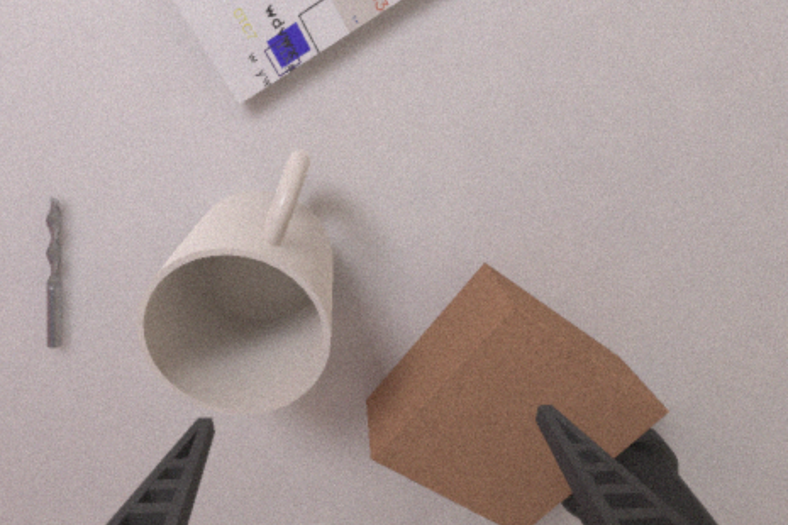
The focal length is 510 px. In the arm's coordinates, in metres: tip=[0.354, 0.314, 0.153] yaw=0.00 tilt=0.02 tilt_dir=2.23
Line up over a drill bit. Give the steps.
Drill bit: at (53, 278)
Where the gripper would land: (359, 247)
Offset right in the image ≈ -0.187 m
Offset up in the image ≈ -0.013 m
Image right, in the arm's axes = (cos(yaw), sin(yaw)) = (cos(0.00), sin(0.00)) = (1.000, 0.000)
Image up, in the arm's axes = (-sin(yaw), cos(yaw)) = (0.000, 1.000)
Move = offset right × image right + offset up × image up = -0.187 × (1.000, 0.000) + (-0.013) × (0.000, 1.000) = (-0.187, -0.013) m
Target = tip + move = (0.354, 0.314) + (-0.187, -0.013) = (0.167, 0.301) m
Distance to move = √((-0.187)² + (-0.013)²) = 0.187 m
Lined up to begin with (within 0.02 m)? 0.187 ≥ 0.02, so no
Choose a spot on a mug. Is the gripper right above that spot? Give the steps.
Mug: at (244, 305)
Where the gripper would land: (359, 247)
Offset right in the image ≈ -0.074 m
Offset up in the image ≈ -0.036 m
Image right, in the arm's axes = (cos(yaw), sin(yaw)) = (cos(0.00), sin(0.00)) = (1.000, 0.000)
Image up, in the arm's axes = (-sin(yaw), cos(yaw)) = (0.000, 1.000)
Move = offset right × image right + offset up × image up = -0.074 × (1.000, 0.000) + (-0.036) × (0.000, 1.000) = (-0.074, -0.036) m
Target = tip + move = (0.354, 0.314) + (-0.074, -0.036) = (0.280, 0.278) m
Distance to move = √((-0.074)² + (-0.036)²) = 0.082 m
Lined up (within 0.02 m)? 0.082 ≥ 0.02, so no
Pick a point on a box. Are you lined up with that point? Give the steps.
Box: at (490, 400)
Where the gripper would land: (359, 247)
Offset right in the image ≈ 0.072 m
Offset up in the image ≈ -0.072 m
Image right, in the arm's axes = (cos(yaw), sin(yaw)) = (cos(0.00), sin(0.00)) = (1.000, 0.000)
Image up, in the arm's axes = (-sin(yaw), cos(yaw)) = (0.000, 1.000)
Move = offset right × image right + offset up × image up = 0.072 × (1.000, 0.000) + (-0.072) × (0.000, 1.000) = (0.072, -0.072) m
Target = tip + move = (0.354, 0.314) + (0.072, -0.072) = (0.426, 0.242) m
Distance to move = √(0.072² + (-0.072)²) = 0.102 m
Lined up (within 0.02 m)? 0.102 ≥ 0.02, so no
